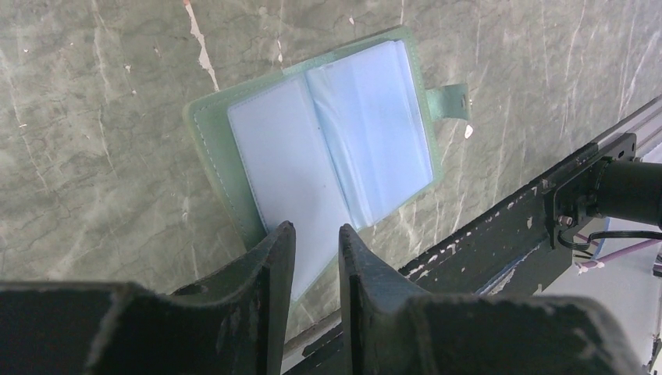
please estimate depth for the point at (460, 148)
25.3 cm.
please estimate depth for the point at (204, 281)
8.3 cm.
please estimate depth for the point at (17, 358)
3.0 cm.
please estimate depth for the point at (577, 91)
33.5 cm.
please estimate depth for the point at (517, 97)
28.2 cm.
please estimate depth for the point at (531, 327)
3.2 cm.
